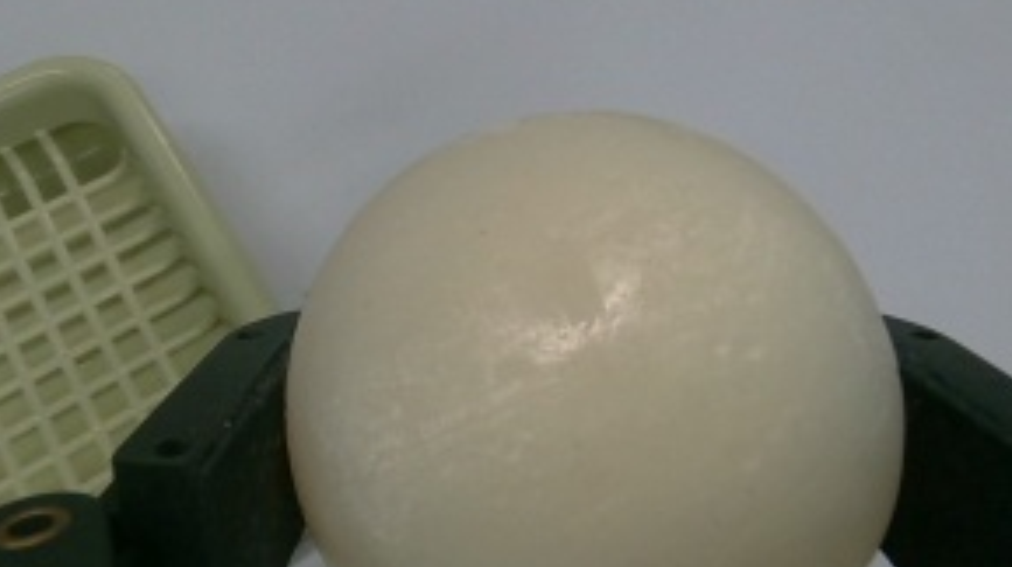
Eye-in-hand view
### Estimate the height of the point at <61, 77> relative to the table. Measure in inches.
It's 1.2 inches up.

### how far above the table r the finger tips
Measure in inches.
The drop is 2.5 inches.

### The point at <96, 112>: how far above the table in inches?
Its height is 0.9 inches.

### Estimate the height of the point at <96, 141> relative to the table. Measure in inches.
Its height is 0.7 inches.

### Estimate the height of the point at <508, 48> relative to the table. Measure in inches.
It's 0.0 inches up.

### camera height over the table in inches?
It's 6.6 inches up.

